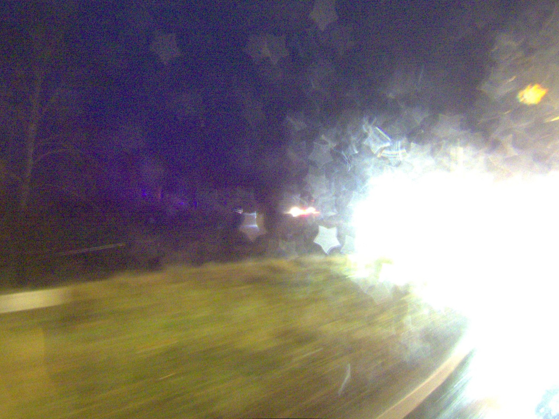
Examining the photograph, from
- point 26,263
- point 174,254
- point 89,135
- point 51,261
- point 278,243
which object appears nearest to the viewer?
point 51,261

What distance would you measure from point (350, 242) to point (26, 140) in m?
21.0

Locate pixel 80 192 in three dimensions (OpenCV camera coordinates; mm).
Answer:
(-11888, -962, 21039)

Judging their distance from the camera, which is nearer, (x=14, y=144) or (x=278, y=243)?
(x=14, y=144)

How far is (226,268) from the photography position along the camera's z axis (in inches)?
1072

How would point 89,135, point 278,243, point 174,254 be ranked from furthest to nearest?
point 174,254 > point 278,243 > point 89,135

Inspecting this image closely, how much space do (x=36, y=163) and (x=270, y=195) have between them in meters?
40.0

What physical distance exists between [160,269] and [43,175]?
1448cm

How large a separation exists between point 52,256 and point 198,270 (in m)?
15.0

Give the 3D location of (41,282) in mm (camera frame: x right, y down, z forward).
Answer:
(-11268, 3343, 16759)

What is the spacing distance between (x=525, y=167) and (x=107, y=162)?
63.6 m

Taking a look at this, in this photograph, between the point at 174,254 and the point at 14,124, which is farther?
the point at 174,254

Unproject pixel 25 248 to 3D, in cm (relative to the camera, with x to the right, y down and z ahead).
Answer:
(-1182, 175, 1644)

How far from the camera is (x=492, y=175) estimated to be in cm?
6363

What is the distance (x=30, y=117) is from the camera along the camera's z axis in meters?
20.8

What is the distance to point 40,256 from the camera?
1773 centimetres

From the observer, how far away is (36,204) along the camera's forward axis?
59.8 ft

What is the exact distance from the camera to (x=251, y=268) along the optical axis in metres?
25.9

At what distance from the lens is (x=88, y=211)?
83.8 feet

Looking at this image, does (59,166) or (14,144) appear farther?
(59,166)

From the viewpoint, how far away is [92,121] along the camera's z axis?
21.3 metres

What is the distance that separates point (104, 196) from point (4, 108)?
8315mm

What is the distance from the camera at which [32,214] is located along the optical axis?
1633cm
